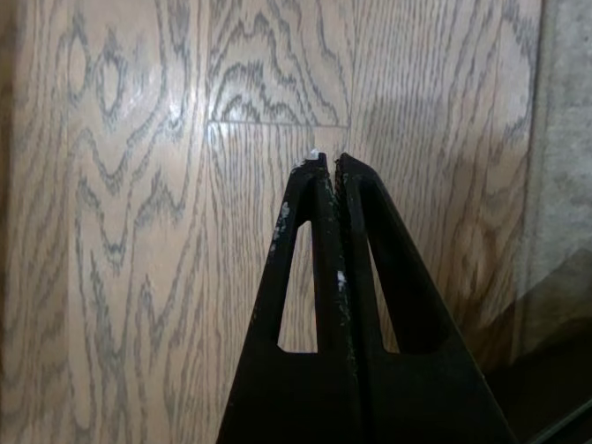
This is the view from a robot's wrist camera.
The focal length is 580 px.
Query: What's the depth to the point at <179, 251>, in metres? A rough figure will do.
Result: 0.55
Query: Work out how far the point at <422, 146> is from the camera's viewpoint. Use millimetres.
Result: 533
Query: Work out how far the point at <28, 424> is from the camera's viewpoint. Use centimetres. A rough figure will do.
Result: 58
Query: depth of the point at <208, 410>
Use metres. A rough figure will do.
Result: 0.58
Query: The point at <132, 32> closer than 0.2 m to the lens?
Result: No
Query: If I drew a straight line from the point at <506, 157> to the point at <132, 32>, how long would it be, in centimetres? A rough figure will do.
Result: 36
